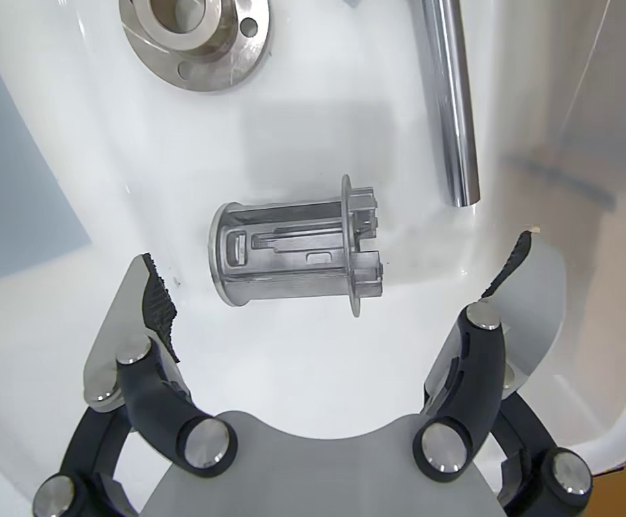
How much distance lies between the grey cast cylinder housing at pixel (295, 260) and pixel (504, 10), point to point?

Around 14.4 cm

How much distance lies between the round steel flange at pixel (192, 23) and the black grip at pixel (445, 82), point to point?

Around 11.1 cm

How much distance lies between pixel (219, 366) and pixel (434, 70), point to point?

Around 21.2 cm

